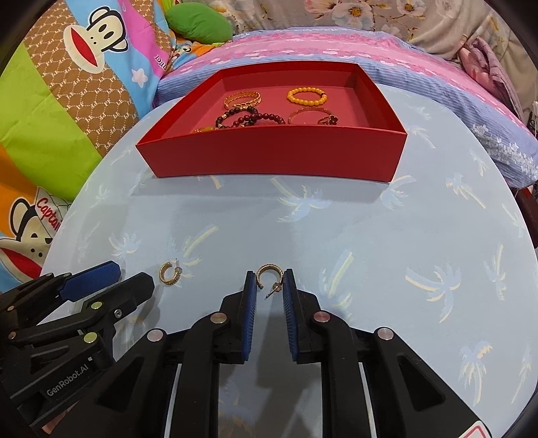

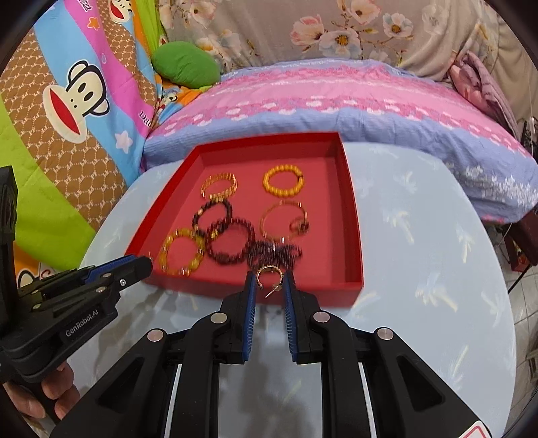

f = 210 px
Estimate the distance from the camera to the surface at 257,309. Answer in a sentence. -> The estimated depth of the surface at 257,309 from the camera is 18.4 cm.
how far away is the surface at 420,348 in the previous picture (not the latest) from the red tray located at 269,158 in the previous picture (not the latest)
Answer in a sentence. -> A string stretched from the red tray located at 269,158 in the previous picture (not the latest) to the surface at 420,348 in the previous picture (not the latest) would measure 17.6 cm.
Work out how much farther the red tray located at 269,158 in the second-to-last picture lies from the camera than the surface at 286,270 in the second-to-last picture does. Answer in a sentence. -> Relative to the surface at 286,270 in the second-to-last picture, the red tray located at 269,158 in the second-to-last picture is further back by 4.2 cm.
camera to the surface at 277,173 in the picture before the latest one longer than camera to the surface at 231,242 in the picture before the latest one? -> Yes.
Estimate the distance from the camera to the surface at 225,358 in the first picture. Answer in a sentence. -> By my estimate, the surface at 225,358 in the first picture is 6.5 cm from the camera.
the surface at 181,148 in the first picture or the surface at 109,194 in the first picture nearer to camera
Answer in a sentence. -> From the camera's viewpoint, the closer of the surface at 181,148 in the first picture and the surface at 109,194 in the first picture is the surface at 181,148 in the first picture.
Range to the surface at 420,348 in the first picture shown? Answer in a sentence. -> The distance between the lens and the surface at 420,348 in the first picture shown is 8.6 cm.
